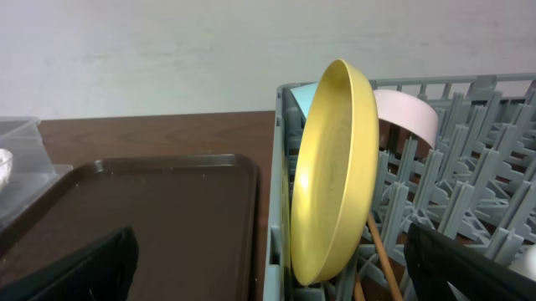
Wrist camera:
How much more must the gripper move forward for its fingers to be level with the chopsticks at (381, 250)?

12.2 cm.

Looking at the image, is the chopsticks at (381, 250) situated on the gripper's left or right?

Right.

